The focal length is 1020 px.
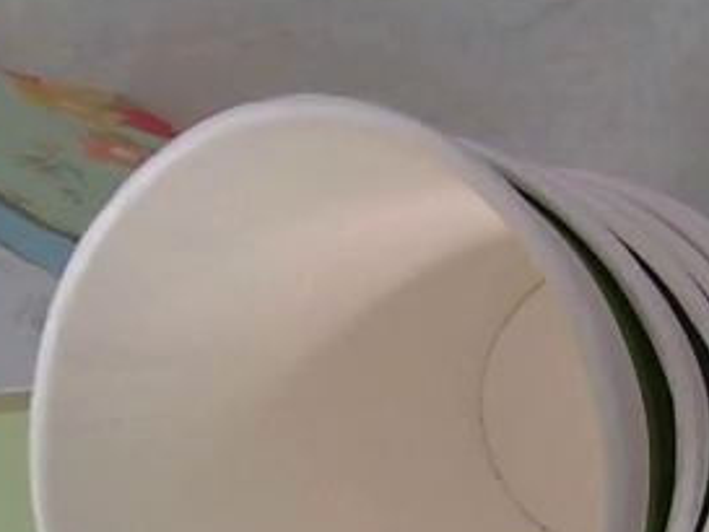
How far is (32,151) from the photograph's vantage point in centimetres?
30.1

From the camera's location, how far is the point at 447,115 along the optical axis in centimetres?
33.1

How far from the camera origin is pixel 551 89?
310mm

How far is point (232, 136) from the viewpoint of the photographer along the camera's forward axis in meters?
0.13

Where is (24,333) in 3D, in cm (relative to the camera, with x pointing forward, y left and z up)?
(18.5, 5.8, -1.2)

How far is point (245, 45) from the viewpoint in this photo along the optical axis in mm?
383

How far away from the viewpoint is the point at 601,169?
0.30 metres

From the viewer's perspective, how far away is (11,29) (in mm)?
464

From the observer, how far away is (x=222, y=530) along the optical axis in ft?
0.56

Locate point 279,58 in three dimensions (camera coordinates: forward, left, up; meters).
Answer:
(0.374, 0.026, 0.073)

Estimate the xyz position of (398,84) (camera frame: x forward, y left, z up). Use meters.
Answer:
(0.343, -0.015, 0.059)

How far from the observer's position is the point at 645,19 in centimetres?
29.3
